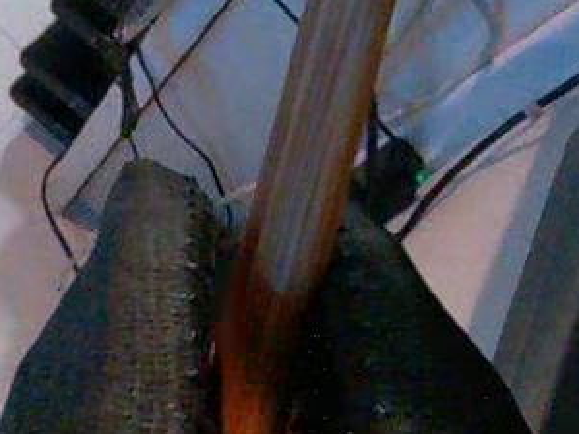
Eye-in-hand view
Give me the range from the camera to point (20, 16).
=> 100.2 cm
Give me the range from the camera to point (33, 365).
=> 6.6 cm
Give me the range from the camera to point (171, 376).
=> 6.1 cm
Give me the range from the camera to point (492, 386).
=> 6.8 cm
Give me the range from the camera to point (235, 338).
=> 7.6 cm
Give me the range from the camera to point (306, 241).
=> 7.7 cm
